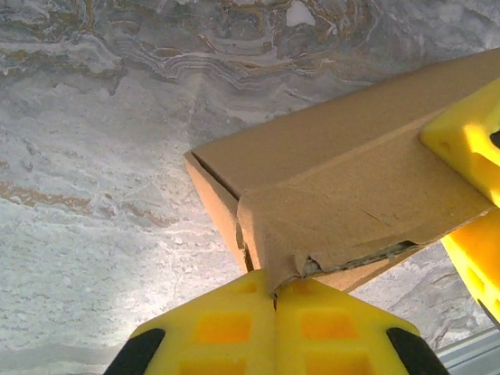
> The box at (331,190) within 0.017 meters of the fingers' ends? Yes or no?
No
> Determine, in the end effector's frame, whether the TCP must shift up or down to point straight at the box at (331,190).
Up
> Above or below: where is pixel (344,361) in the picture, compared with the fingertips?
Below
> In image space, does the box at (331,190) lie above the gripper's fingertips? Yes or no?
Yes
